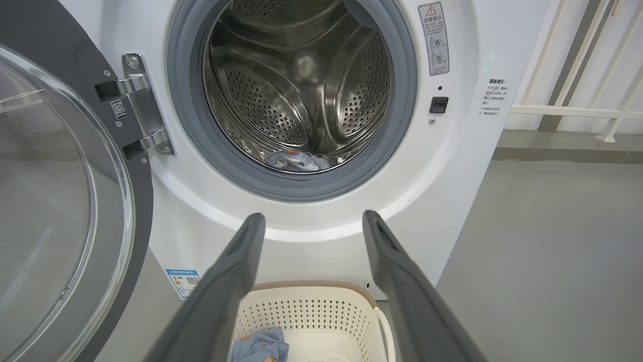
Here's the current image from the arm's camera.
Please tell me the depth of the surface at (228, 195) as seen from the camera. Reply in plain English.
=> It's about 39.8 centimetres away.
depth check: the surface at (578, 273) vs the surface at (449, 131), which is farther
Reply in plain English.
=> That would be the surface at (578, 273).
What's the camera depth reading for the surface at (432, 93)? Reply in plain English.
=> The surface at (432, 93) sits about 31.3 centimetres away.
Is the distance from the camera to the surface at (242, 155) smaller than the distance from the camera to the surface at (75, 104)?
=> No
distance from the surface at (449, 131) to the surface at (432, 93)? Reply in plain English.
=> About 6.2 centimetres apart.
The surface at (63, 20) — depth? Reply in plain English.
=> Depth: 19.9 centimetres.
